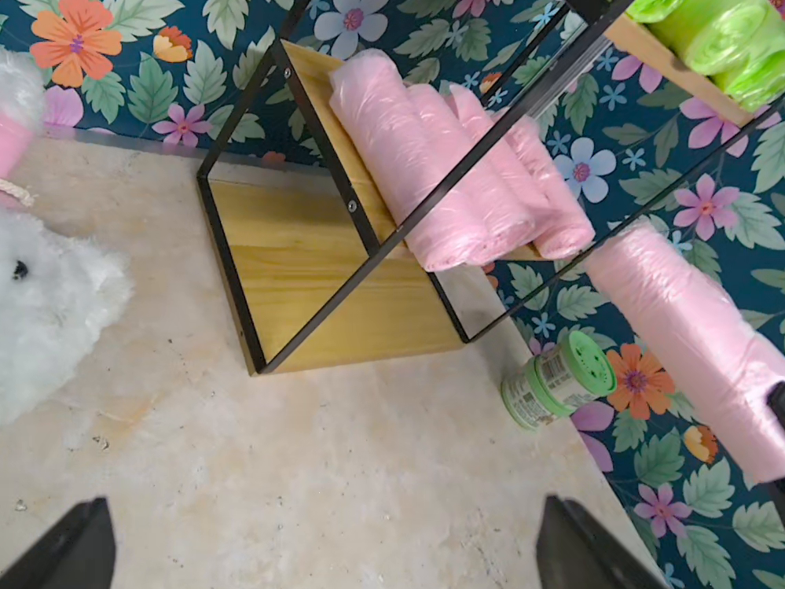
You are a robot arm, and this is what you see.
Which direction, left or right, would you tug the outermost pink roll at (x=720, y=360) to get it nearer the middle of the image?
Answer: Left.
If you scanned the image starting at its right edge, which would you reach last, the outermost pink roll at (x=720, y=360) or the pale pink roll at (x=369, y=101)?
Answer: The pale pink roll.
